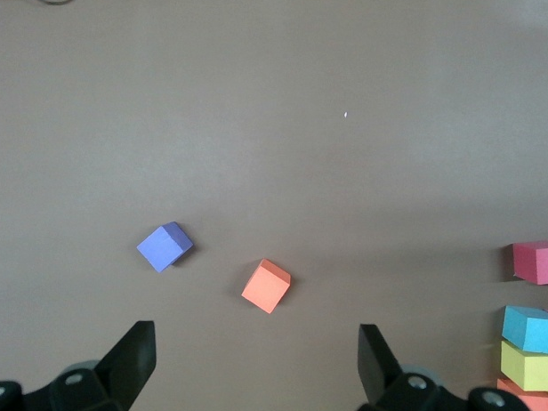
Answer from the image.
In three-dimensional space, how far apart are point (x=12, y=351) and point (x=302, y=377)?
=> Approximately 57.2 cm.
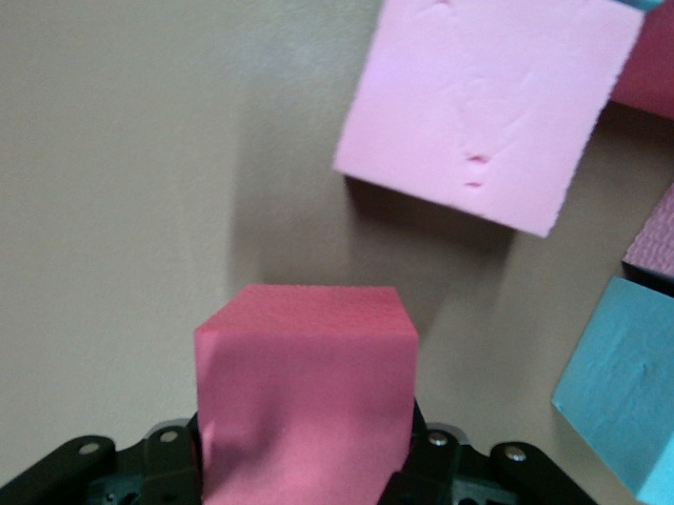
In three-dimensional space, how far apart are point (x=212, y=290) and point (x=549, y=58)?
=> Approximately 14.9 cm.
